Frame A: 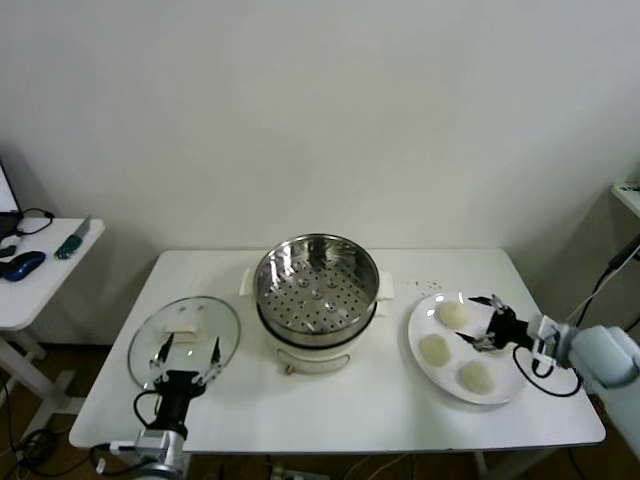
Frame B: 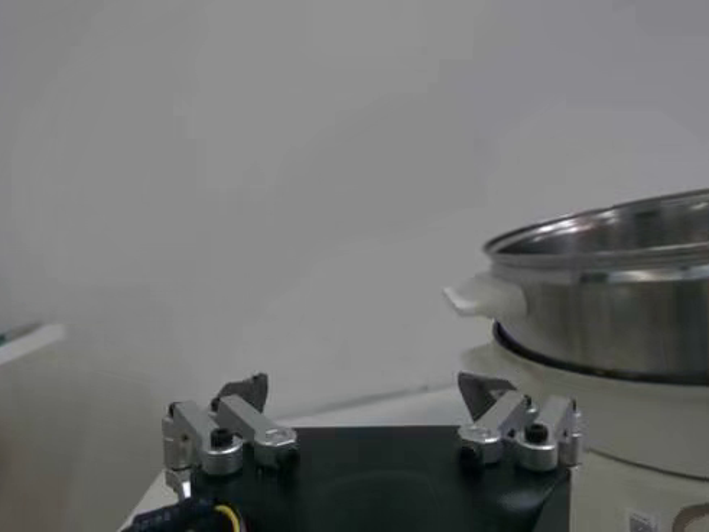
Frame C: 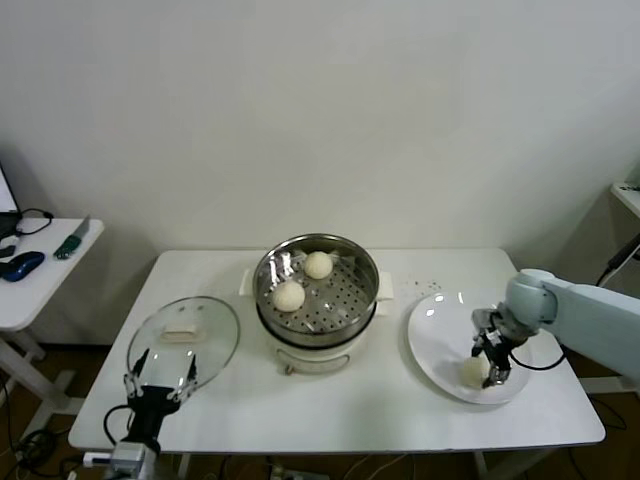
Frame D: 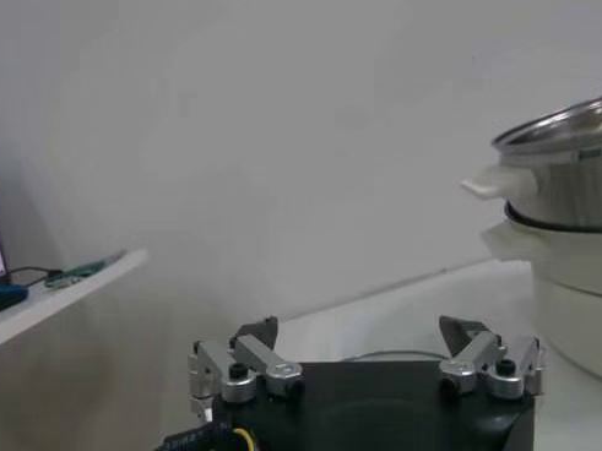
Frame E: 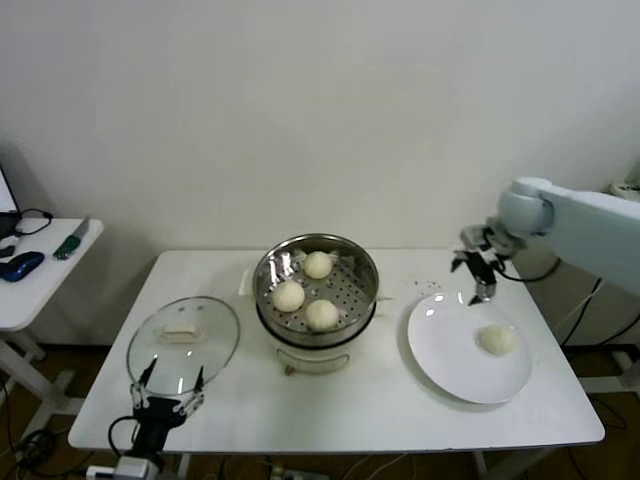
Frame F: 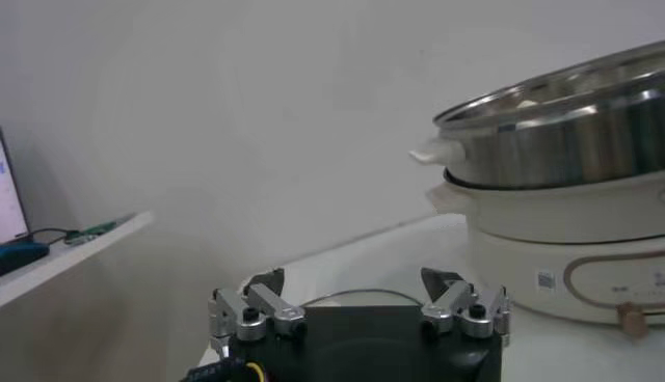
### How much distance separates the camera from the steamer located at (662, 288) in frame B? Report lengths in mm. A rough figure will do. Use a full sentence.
From where the picture was taken, the steamer located at (662, 288) in frame B is about 244 mm away.

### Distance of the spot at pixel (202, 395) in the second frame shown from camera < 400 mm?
Nope

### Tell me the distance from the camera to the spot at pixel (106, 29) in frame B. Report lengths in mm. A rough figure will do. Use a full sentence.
The distance from the camera to the spot at pixel (106, 29) in frame B is 635 mm.

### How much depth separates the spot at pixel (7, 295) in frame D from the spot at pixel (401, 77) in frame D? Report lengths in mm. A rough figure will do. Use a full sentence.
The depth offset of the spot at pixel (401, 77) in frame D relative to the spot at pixel (7, 295) in frame D is 140 mm.

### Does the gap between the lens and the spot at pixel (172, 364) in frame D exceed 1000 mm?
Nope

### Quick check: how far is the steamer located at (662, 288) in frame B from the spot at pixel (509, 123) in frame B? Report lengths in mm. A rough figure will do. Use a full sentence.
Between the steamer located at (662, 288) in frame B and the spot at pixel (509, 123) in frame B, the distance is 446 mm.

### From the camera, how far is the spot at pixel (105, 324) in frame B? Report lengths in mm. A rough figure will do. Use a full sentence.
The camera is separated from the spot at pixel (105, 324) in frame B by 681 mm.

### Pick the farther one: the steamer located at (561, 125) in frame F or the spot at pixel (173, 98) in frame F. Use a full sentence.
Of the steamer located at (561, 125) in frame F and the spot at pixel (173, 98) in frame F, the one farther from the camera is the spot at pixel (173, 98) in frame F.

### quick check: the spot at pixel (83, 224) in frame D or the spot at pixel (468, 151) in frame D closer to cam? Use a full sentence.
Between the spot at pixel (83, 224) in frame D and the spot at pixel (468, 151) in frame D, the one closer to the camera is the spot at pixel (468, 151) in frame D.

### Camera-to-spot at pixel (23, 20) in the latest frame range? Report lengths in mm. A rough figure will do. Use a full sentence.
In camera coordinates, the spot at pixel (23, 20) in the latest frame has a depth of 640 mm.

